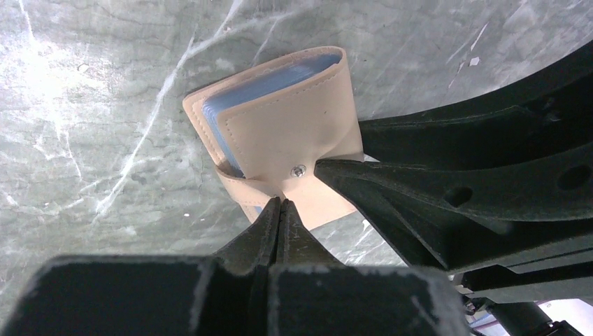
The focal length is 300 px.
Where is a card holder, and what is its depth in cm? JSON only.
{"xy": [273, 117], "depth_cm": 13.7}
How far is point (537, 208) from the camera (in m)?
0.081
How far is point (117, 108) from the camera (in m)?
0.141
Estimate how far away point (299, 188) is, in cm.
17.1
